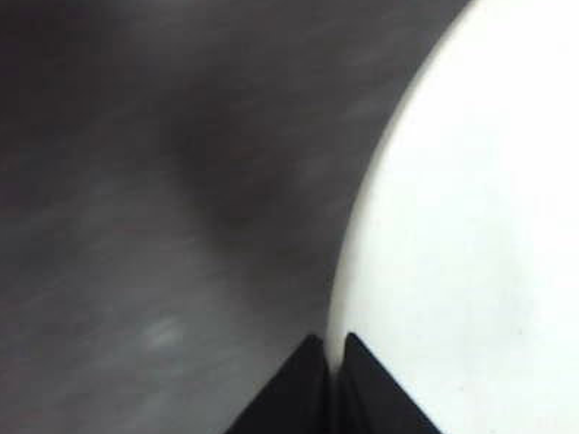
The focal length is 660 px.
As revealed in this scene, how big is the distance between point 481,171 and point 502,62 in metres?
0.022

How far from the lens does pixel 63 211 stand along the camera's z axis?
0.251 meters

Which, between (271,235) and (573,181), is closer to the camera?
(573,181)

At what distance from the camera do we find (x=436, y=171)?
12.8 cm

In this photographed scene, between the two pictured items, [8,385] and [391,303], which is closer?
[391,303]

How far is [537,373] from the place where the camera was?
0.470 feet

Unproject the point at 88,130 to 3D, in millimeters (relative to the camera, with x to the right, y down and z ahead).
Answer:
(-76, -33, 258)

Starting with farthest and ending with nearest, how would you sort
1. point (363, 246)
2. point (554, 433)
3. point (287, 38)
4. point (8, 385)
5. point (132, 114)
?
1. point (287, 38)
2. point (132, 114)
3. point (8, 385)
4. point (554, 433)
5. point (363, 246)

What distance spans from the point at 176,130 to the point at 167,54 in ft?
0.105

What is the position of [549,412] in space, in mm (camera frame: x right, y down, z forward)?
(58, 44, 147)

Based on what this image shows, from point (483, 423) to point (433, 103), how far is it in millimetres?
68

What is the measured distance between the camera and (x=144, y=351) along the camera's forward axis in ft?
0.829

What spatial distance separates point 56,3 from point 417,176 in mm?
193

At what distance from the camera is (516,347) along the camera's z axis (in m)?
0.140

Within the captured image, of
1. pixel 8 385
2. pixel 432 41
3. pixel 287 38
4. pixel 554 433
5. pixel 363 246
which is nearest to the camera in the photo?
pixel 363 246

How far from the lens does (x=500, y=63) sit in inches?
5.03

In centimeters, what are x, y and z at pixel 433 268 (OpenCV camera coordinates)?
(2.8, 1.0, 13.0)

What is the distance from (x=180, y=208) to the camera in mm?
265

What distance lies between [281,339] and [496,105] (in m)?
0.162

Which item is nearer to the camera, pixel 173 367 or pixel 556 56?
pixel 556 56

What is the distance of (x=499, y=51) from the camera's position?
126 millimetres

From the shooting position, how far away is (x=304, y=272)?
27.6 centimetres

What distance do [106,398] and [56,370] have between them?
0.020 metres
